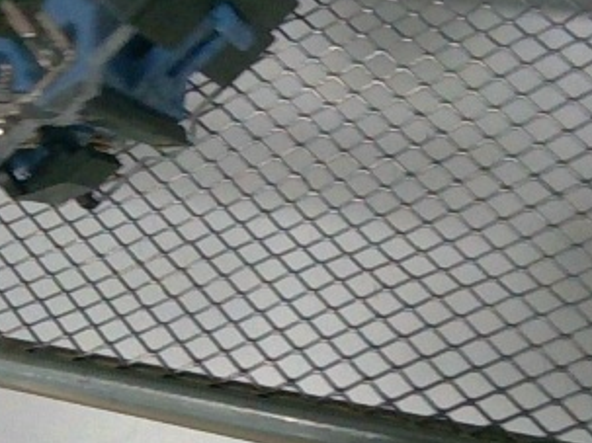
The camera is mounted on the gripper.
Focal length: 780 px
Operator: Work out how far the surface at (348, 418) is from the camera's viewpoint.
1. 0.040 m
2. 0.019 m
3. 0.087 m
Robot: 3.
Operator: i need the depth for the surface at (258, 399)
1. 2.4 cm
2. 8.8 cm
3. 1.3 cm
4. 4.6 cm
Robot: 2.
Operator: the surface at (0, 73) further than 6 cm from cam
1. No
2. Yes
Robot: 2.
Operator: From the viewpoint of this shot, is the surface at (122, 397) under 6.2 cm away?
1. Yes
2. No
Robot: 2.
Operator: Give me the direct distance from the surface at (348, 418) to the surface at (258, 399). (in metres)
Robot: 0.010 m.
